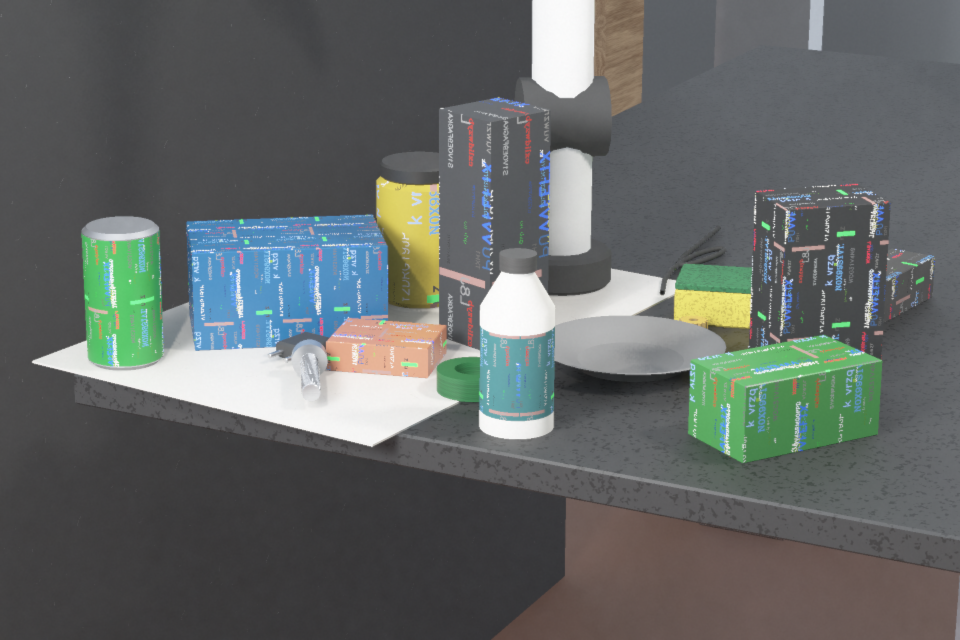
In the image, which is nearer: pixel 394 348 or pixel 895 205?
pixel 394 348

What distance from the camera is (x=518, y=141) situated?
6.605 ft

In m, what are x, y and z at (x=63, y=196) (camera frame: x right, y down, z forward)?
(-0.442, -0.131, 2.465)

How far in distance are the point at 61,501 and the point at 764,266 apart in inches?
37.06

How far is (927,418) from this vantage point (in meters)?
1.902

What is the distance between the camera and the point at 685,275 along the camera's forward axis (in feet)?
7.062

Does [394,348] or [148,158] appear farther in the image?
[148,158]

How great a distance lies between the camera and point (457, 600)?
3.497 metres

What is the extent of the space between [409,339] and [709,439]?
0.303 metres

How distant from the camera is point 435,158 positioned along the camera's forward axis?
2.176 m

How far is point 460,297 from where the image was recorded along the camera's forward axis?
2062 mm

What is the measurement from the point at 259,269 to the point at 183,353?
10.0cm

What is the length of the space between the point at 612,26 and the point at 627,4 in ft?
0.279

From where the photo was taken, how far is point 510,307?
1.823 m

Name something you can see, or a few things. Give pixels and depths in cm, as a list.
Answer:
- plate (633, 346): 205.9 cm

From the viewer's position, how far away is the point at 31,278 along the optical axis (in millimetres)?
2435

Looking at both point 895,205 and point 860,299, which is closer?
point 860,299

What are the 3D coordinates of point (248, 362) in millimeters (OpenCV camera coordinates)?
(-202, 37, 2024)
